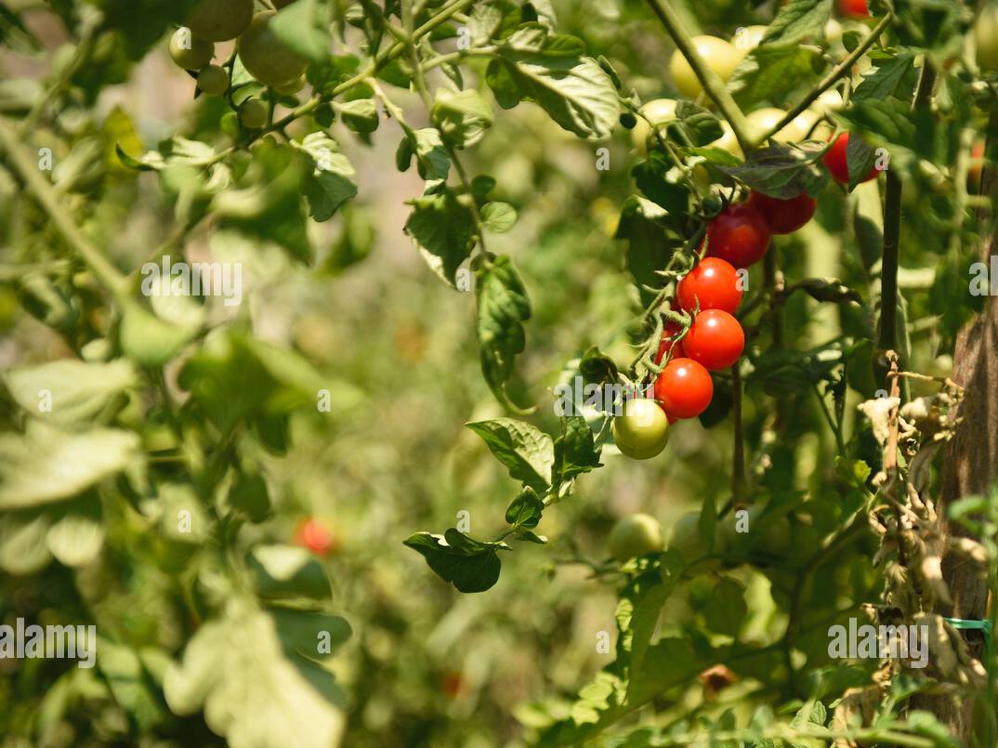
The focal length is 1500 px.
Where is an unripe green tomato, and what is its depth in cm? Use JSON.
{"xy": [269, 55], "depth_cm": 60.4}
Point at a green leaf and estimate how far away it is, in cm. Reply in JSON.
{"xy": [257, 691], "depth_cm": 49.1}
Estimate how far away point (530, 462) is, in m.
0.623
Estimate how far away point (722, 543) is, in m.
0.750
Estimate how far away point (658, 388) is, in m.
0.649
